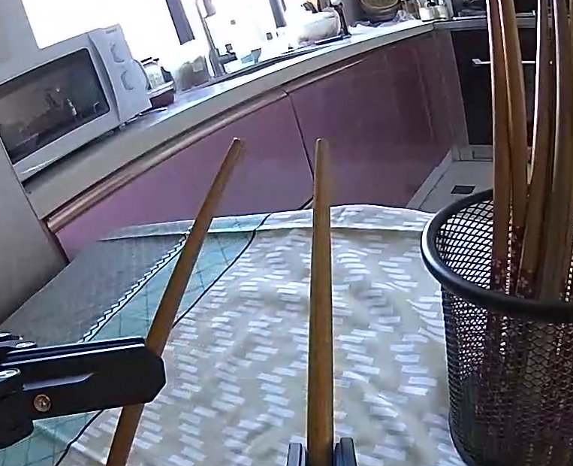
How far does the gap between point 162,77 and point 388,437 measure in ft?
5.05

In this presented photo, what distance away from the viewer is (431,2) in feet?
7.91

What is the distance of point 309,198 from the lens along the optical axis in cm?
126.9

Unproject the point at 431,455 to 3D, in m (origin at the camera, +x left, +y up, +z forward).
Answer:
(-0.064, -0.095, 0.177)

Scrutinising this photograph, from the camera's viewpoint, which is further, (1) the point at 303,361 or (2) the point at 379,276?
(2) the point at 379,276

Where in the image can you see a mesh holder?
[546, 349]

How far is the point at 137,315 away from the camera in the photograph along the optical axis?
0.37 m

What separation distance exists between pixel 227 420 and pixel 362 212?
0.710ft

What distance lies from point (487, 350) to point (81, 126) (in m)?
0.98

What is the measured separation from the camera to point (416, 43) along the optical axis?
2.02 metres

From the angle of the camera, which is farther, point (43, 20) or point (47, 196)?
point (43, 20)

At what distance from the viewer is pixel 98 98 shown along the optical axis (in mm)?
951

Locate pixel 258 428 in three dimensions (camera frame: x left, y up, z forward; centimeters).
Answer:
(1.5, -10.1, 22.5)

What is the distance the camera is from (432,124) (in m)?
2.17

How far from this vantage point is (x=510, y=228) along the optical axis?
6.73 inches

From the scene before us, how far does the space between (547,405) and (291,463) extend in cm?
8.9

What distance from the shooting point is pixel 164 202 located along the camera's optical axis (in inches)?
33.84

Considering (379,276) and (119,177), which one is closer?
(379,276)
